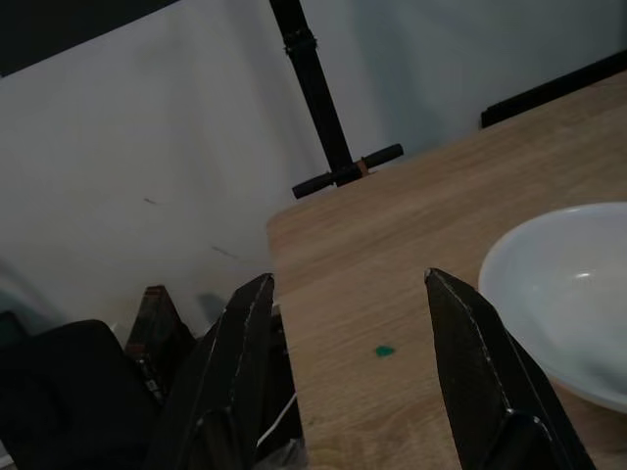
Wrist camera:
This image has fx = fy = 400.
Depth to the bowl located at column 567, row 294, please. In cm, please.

27.6 centimetres

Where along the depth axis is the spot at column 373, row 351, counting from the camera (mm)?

295 millimetres

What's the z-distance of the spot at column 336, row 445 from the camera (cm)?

24.8 centimetres

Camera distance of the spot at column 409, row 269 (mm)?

354 millimetres

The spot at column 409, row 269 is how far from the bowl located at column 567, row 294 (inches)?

4.8 inches

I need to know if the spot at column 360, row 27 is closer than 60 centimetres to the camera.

No

